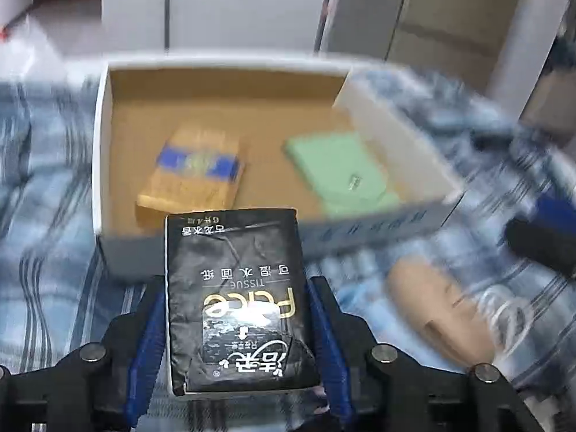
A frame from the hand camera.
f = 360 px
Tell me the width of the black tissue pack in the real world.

4.4 cm.

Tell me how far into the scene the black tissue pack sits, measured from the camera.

10.2 cm.

